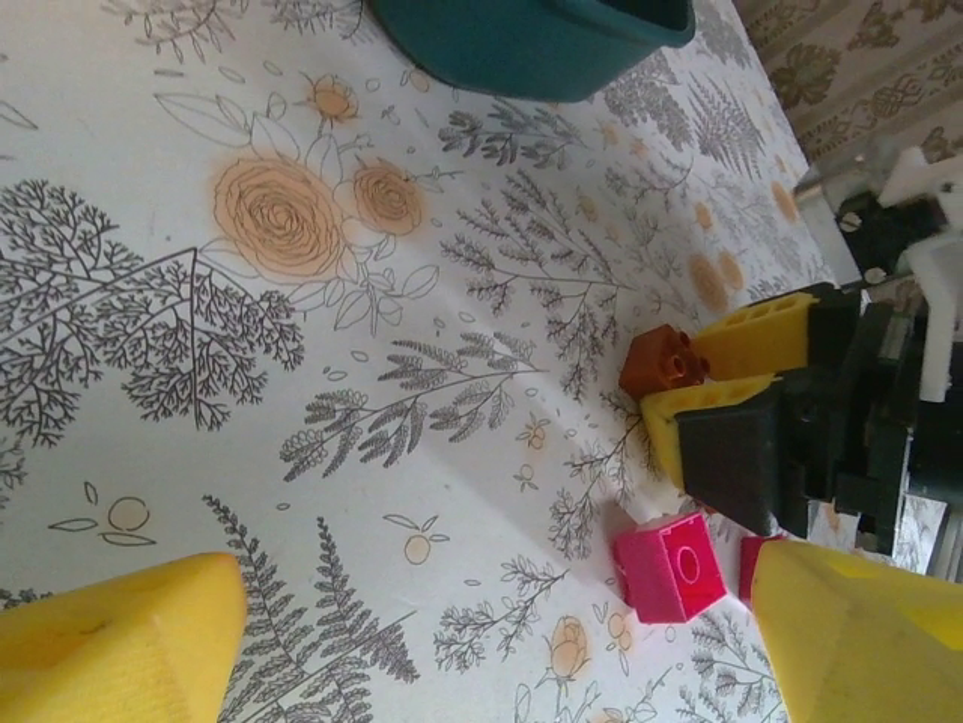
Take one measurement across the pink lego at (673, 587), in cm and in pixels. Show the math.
Physical span ≈ 3.2 cm
Endpoints: (656, 525), (684, 623)
Apparent span = √((684 − 656)² + (623 − 525)²) = 102 px
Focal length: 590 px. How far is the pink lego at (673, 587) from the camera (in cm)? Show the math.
Distance from the camera = focal length × physical span ÷ apparent span = 590 × 3.2 ÷ 102 = 18.5 cm
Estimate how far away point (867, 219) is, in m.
0.174
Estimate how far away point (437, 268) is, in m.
0.206
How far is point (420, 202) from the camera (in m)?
0.212
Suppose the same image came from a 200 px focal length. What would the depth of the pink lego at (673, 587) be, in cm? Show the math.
Distance from the camera = focal length × physical span ÷ apparent span = 200 × 3.2 ÷ 102 = 6.3 cm
